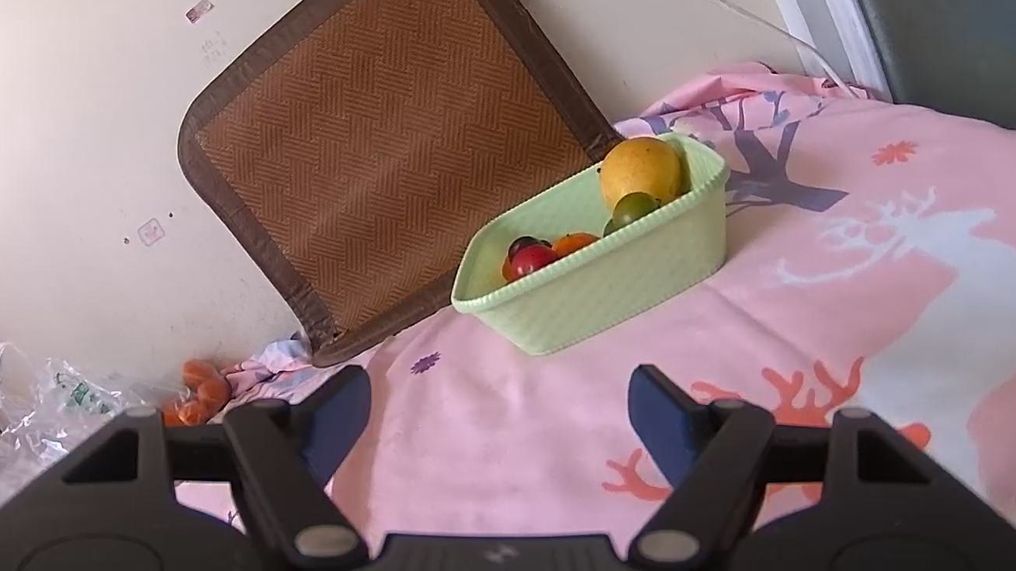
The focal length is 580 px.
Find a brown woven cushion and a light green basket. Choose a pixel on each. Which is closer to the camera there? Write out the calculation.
Brown woven cushion: pixel (408, 103), depth ≈ 56.1 cm
Light green basket: pixel (594, 288), depth ≈ 30.3 cm
Comparison: 30.3 < 56.1
Closer: light green basket
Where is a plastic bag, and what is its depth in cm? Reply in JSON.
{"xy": [54, 414], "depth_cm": 53.0}
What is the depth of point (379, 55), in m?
0.546
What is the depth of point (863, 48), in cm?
46.0
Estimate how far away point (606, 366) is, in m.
0.288
